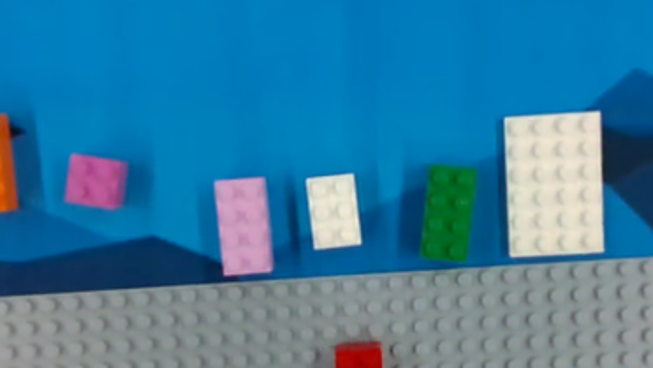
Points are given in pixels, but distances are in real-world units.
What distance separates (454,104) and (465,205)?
0.117 feet

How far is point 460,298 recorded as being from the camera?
0.274 m

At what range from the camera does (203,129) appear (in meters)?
0.278

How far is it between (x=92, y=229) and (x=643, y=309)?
0.637 ft

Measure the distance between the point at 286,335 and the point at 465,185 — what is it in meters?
0.082

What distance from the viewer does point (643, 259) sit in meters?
0.271

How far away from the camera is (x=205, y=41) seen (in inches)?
10.86

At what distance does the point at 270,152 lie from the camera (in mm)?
277

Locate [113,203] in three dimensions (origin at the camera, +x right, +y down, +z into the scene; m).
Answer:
(-0.072, 0.007, 0.272)

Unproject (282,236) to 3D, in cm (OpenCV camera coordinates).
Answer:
(-1.5, 1.9, 27.9)

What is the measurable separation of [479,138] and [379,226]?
0.046 m

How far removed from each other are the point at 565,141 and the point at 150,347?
0.160 meters

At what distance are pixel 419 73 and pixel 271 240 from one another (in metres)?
0.077

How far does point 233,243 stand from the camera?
26.9 centimetres

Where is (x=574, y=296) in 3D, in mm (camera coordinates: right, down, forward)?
(86, 39, 271)

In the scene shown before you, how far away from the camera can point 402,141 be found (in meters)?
0.274

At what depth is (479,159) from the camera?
0.896 ft

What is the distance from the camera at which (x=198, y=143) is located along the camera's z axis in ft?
0.913
